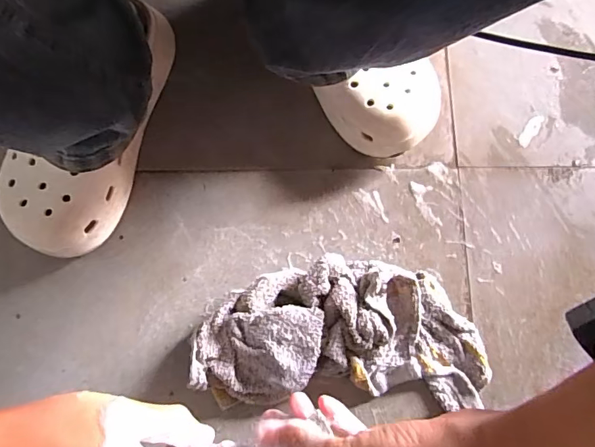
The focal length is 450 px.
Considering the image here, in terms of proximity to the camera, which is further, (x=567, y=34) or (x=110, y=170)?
(x=567, y=34)

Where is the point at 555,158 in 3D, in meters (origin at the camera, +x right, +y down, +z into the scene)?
(0.261, -0.066, 0.456)

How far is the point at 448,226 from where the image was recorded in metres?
0.439

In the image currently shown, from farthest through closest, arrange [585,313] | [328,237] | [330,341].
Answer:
1. [328,237]
2. [330,341]
3. [585,313]

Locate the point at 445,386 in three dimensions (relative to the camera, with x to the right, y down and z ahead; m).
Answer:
(0.131, 0.144, 0.397)

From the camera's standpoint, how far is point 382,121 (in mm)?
411

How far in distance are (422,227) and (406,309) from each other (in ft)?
0.285

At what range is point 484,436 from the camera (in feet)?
0.629

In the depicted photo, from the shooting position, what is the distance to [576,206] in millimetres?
442

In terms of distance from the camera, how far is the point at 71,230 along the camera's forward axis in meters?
0.395

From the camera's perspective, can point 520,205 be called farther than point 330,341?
Yes

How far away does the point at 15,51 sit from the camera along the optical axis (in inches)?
11.00

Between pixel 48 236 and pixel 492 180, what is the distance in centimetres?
41.8

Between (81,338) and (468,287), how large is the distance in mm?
361

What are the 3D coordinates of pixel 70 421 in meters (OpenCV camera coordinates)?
(-0.117, 0.102, 0.232)

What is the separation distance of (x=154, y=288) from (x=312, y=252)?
0.504ft

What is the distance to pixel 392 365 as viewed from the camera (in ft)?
1.315

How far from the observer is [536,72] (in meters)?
0.473

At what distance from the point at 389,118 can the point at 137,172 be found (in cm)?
25.1

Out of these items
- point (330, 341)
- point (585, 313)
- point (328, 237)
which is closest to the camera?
point (585, 313)

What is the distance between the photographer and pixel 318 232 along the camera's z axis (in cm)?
44.1

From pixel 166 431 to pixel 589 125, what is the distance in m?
0.481
